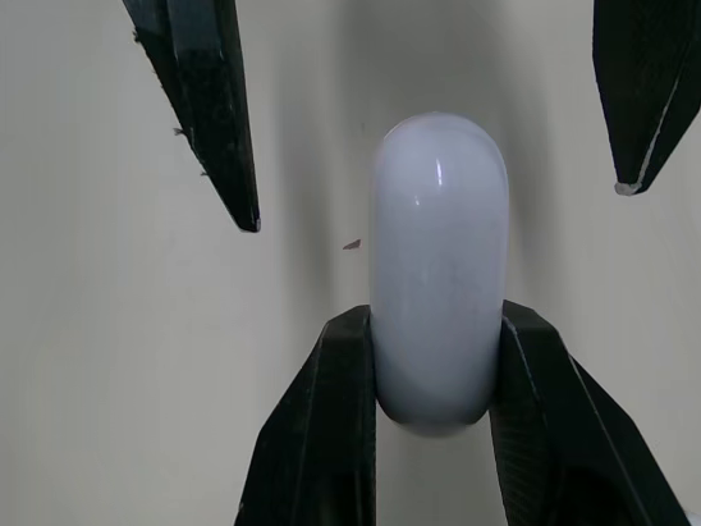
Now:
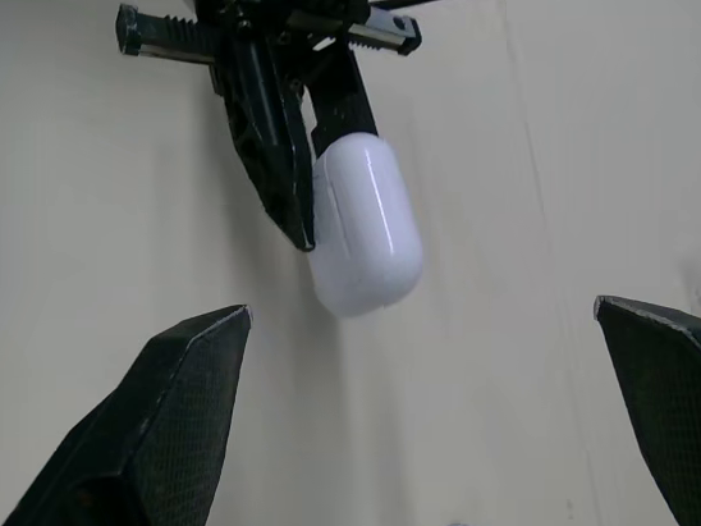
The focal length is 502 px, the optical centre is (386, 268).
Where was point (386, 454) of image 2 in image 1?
hidden
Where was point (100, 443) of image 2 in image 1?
on the gripper
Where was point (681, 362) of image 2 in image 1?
on the gripper
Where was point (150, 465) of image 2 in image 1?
on the gripper
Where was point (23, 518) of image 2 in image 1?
on the gripper
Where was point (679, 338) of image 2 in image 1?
on the gripper
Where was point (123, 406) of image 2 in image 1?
on the gripper
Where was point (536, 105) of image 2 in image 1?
out of view
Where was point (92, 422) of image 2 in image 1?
on the gripper
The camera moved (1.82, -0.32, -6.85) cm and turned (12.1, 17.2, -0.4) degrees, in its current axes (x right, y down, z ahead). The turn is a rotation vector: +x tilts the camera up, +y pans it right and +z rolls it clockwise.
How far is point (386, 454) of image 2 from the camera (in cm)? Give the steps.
Match in image 1: hidden, so can't triangulate
Estimated depth: about 25.5 cm
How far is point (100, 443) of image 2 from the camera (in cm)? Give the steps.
Match in image 1: it moves with the camera, so can't triangulate
Estimated depth: about 5.9 cm
